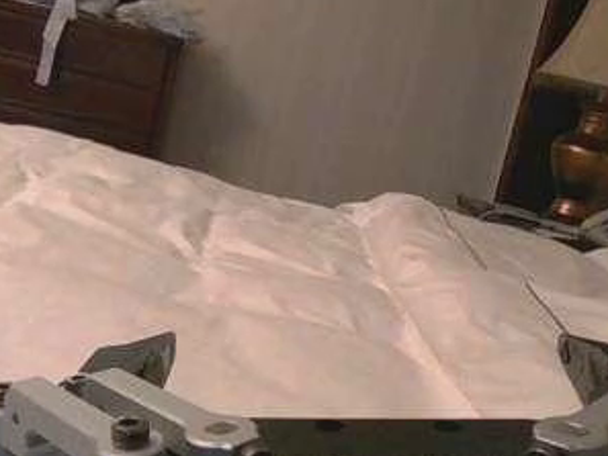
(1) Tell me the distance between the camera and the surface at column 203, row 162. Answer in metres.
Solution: 3.76 m
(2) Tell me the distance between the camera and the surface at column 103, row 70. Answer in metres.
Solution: 3.12 m
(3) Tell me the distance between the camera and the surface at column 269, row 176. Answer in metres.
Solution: 3.81 m
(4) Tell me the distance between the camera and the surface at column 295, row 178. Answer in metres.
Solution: 3.83 m
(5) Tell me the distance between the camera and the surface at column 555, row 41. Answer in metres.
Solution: 3.64 m
